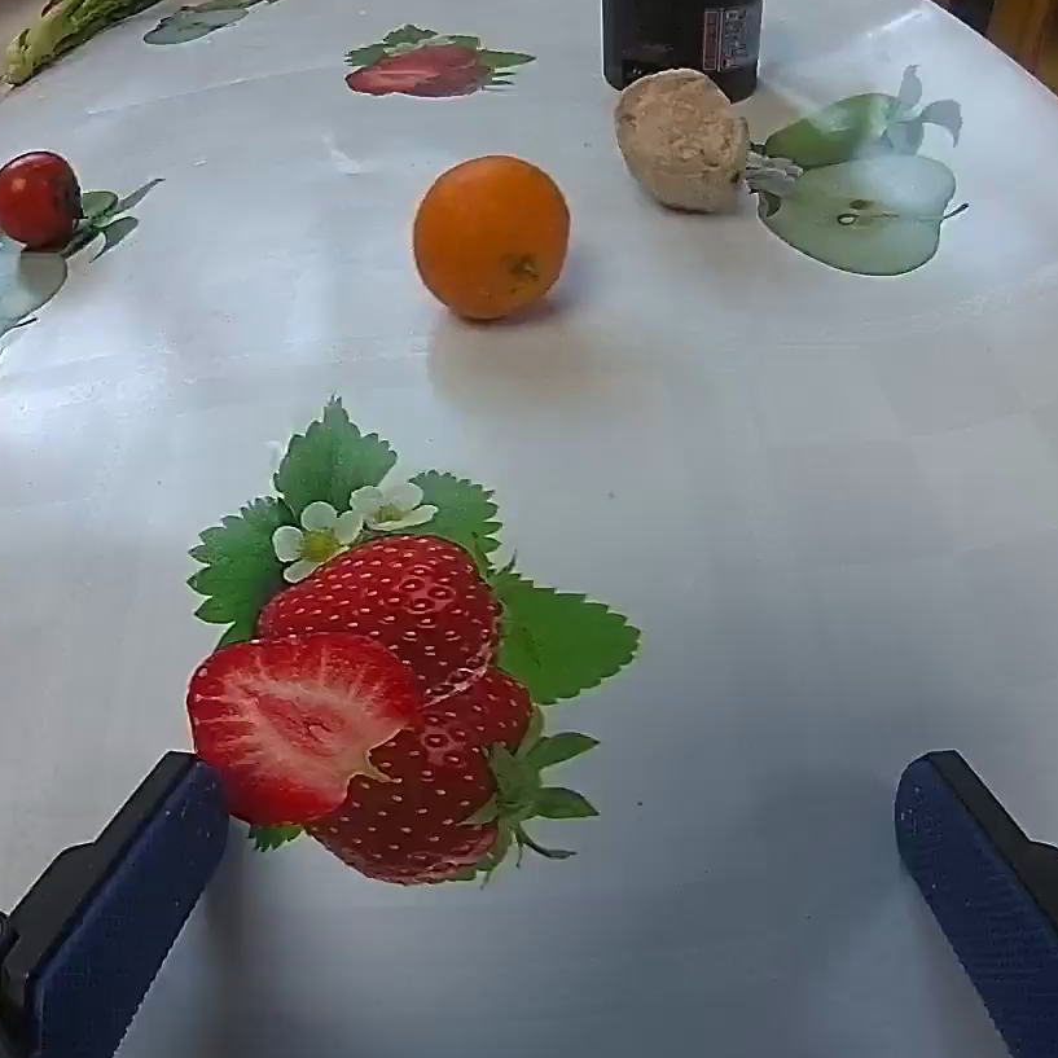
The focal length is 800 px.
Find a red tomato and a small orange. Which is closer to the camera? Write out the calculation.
Red tomato: at (31, 198), depth: about 19.1 cm
Small orange: at (491, 222), depth: about 15.3 cm
Comparison: 15.3 < 19.1
Closer to the camera: small orange
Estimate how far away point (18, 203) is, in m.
0.190
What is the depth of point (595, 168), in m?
0.221
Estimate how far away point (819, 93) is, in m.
0.240
